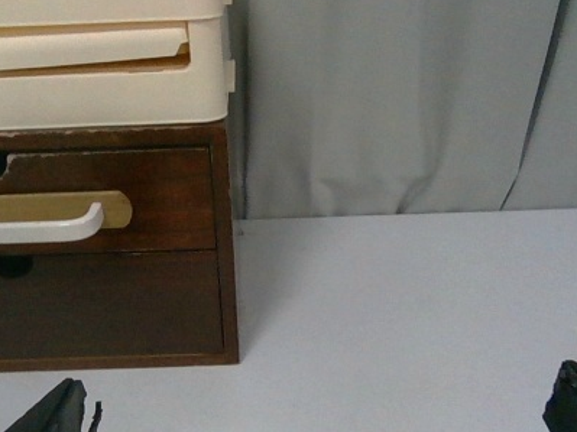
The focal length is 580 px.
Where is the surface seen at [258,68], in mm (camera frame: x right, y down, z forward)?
(-32, -151, 601)

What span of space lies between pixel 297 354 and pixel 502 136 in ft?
1.145

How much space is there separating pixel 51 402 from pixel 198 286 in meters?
0.369

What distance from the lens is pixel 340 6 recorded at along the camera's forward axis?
57.8cm

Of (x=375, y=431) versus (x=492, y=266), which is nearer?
(x=375, y=431)

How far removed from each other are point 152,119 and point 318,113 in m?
0.277

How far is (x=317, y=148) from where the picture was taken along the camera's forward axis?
2.154 ft

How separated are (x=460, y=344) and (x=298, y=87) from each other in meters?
0.304

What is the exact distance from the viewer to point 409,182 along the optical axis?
69.4 cm

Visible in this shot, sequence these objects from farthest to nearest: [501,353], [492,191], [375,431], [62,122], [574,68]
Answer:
[492,191] > [574,68] > [501,353] > [375,431] > [62,122]

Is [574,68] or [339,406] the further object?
[574,68]

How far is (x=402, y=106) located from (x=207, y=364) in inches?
13.62

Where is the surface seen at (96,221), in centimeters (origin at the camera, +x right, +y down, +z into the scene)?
(-13.5, 0.4, 39.6)

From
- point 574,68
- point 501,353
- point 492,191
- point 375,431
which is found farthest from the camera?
point 492,191

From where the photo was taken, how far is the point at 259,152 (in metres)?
0.655

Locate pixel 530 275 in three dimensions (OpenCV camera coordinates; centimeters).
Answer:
(26.2, 6.5, 64.3)

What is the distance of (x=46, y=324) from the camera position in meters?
0.457

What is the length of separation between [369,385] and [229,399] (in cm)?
11.7

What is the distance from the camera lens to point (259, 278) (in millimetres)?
628

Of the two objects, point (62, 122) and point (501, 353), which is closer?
point (62, 122)

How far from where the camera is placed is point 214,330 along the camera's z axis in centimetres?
47.5

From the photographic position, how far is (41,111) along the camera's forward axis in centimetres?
38.1

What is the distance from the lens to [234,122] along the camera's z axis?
63.4 centimetres
